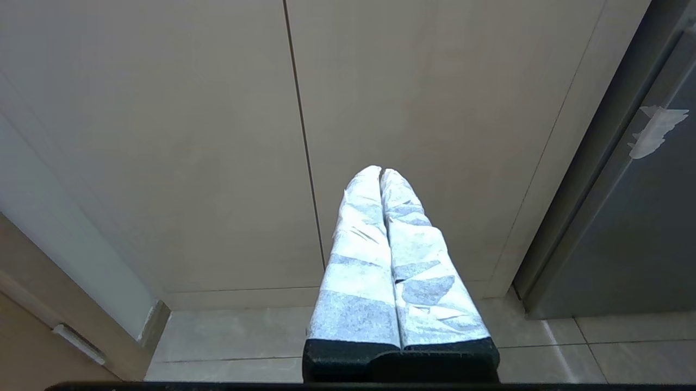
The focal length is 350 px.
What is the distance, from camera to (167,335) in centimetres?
95.8

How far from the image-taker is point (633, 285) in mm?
851

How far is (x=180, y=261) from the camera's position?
33.36 inches

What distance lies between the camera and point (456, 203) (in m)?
0.761

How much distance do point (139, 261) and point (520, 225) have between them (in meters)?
0.899

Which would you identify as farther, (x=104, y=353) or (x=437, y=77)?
(x=104, y=353)

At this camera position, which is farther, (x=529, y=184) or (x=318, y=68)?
(x=529, y=184)

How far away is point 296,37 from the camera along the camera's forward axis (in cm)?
51.1

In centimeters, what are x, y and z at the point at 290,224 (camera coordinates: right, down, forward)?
(-12.9, 5.6, 78.7)

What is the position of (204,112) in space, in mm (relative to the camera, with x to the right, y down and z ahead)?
(-237, -142, 580)

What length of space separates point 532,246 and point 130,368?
1.025 metres

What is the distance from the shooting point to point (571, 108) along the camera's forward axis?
0.617 m

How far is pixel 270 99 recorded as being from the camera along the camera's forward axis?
0.575m

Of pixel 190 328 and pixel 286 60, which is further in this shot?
pixel 190 328

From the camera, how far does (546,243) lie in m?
0.847

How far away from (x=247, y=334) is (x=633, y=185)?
947mm

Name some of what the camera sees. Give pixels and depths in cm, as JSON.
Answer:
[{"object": "tiled floor", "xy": [244, 336], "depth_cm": 96.5}, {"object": "beige cabinet doors", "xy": [217, 136], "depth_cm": 61.5}]

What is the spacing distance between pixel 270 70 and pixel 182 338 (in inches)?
30.84
